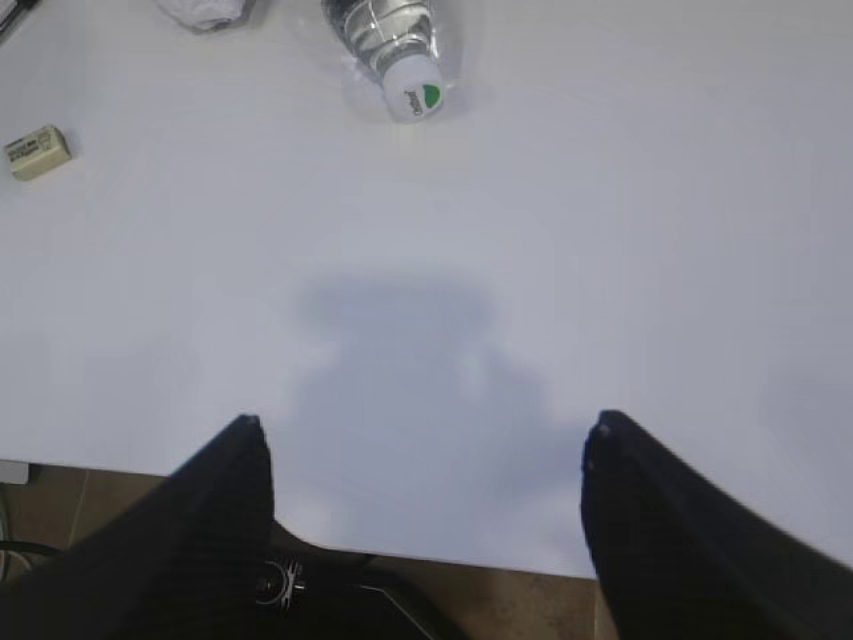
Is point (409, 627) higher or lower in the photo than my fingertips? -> Point (409, 627) is lower in the photo.
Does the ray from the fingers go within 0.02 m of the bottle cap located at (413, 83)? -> no
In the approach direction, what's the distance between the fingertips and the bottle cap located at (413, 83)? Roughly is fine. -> 0.26 m in the pointing direction.
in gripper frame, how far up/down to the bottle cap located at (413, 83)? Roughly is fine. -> Move 0.03 m up.
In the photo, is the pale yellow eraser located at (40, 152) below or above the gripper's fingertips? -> The pale yellow eraser located at (40, 152) appears above the gripper's fingertips in the photo.
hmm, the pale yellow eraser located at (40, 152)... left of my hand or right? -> Confirmed: left.
